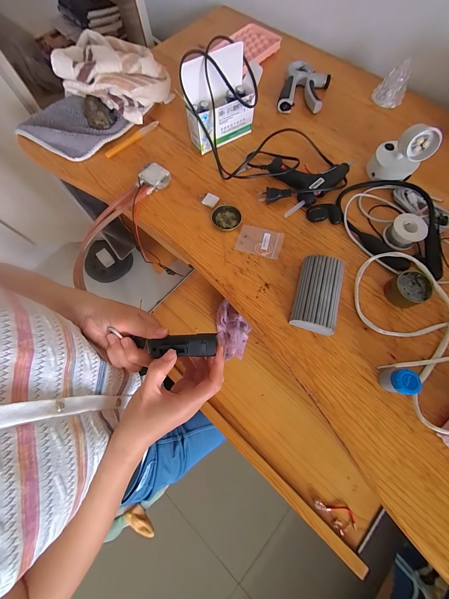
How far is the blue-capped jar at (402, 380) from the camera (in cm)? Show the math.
Opposite edges: (378, 382), (421, 382)
True size ~ 5.4 cm
Apparent size = 421 - 378 = 43 px
Focal length ~ 230 px
Distance from the camera = focal length * true size / apparent size = 230 * 5.4 / 43 = 28.9 cm
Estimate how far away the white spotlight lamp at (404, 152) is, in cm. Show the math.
Opposite edges: (373, 180), (431, 126)
True size ~ 13.0 cm
Apparent size = sqrt((431 - 373)**2 + (180 - 126)**2) = 79 px
Distance from the camera = focal length * true size / apparent size = 230 * 13.0 / 79 = 37.8 cm
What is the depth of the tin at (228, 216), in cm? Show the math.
Opposite edges: (211, 217), (241, 217)
True size ~ 5.2 cm
Apparent size = 241 - 211 = 30 px
Distance from the camera = focal length * true size / apparent size = 230 * 5.2 / 30 = 39.9 cm
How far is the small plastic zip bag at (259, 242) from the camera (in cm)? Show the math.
Opposite edges: (238, 236), (281, 247)
True size ~ 7.5 cm
Apparent size = sqrt((281 - 238)**2 + (247 - 236)**2) = 44 px
Distance from the camera = focal length * true size / apparent size = 230 * 7.5 / 44 = 39.2 cm
